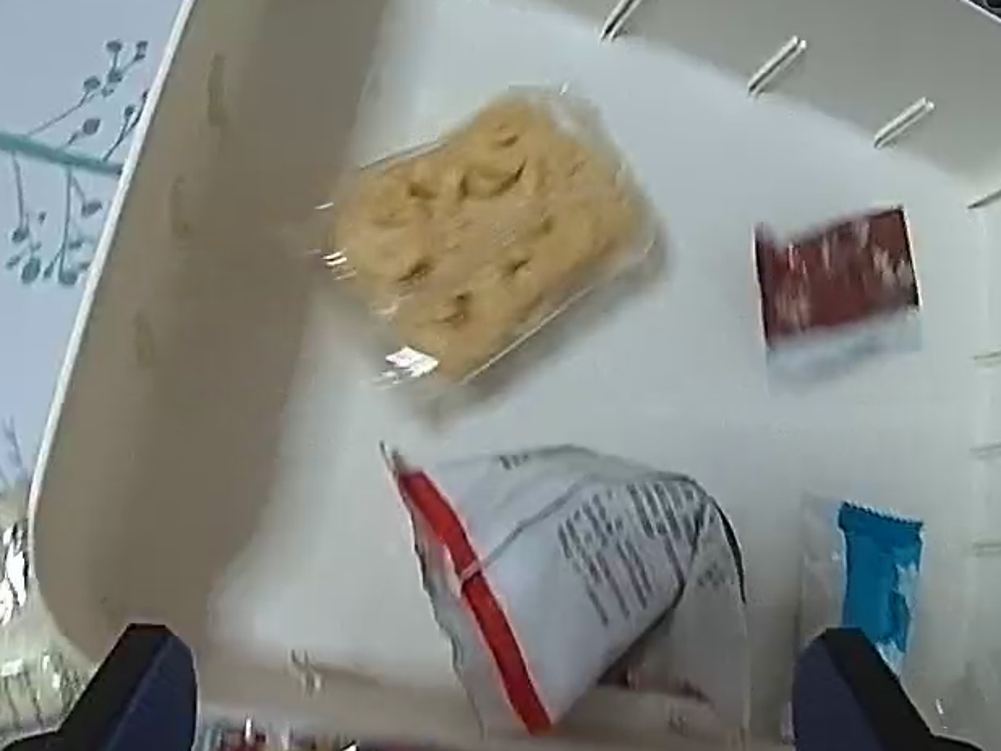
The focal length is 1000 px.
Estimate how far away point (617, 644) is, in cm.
22.1
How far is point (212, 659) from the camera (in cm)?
25.2
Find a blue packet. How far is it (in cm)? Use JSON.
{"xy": [878, 585], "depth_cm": 32.7}
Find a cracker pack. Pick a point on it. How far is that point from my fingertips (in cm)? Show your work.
Where the fingertips would meet: pixel (480, 647), depth ≈ 13.1 cm
Cracker pack: pixel (489, 220), depth ≈ 27.8 cm
Ahead = object depth − fingertip depth = 27.8 − 13.1 = 14.7 cm
Right of the fingertips ≈ 0.2 cm
Down from the fingertips ≈ -8.2 cm
Distance = √(ahead² + right² + down²) = √(14.7² + 0.2² + (-8.2)²) = 16.8 cm
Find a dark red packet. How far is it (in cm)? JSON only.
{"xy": [831, 269], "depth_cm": 32.9}
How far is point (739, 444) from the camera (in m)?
0.324
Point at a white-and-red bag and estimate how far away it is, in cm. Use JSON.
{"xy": [572, 567], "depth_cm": 22.2}
